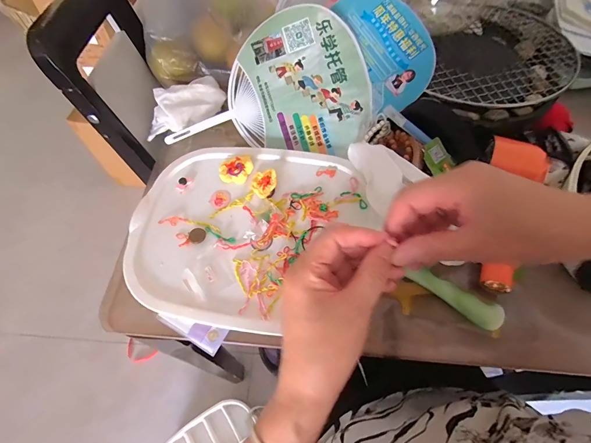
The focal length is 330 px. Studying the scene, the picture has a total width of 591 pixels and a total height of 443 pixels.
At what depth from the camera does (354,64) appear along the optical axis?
18.06 inches

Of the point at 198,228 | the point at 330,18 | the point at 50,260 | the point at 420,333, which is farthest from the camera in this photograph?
the point at 50,260

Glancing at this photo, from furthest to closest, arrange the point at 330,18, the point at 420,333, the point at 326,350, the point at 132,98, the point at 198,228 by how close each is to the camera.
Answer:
the point at 132,98
the point at 330,18
the point at 198,228
the point at 420,333
the point at 326,350

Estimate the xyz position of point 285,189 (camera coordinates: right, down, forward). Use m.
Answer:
(-0.014, -0.043, 0.439)

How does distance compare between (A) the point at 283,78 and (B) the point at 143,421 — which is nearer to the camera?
(A) the point at 283,78

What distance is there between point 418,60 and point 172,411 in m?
1.209

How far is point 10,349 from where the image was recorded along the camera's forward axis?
1036 mm

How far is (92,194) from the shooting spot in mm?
1274

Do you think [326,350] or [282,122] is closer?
[326,350]

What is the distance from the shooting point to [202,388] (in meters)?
1.100

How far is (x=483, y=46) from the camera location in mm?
500

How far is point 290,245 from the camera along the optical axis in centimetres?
40.1

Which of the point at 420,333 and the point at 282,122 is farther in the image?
the point at 282,122

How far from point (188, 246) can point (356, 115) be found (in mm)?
287

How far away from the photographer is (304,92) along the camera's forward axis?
470 mm

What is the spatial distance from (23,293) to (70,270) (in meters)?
0.157

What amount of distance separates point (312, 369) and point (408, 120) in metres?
0.351

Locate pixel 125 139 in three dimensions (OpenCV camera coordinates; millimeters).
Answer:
(-262, -126, 505)

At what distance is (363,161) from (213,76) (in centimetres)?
31.3

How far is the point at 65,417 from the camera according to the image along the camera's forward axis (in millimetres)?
1011

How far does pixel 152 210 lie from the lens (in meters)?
0.436

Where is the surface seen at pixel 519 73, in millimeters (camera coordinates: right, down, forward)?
(298, -197, 436)

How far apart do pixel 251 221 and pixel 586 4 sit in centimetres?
64.4
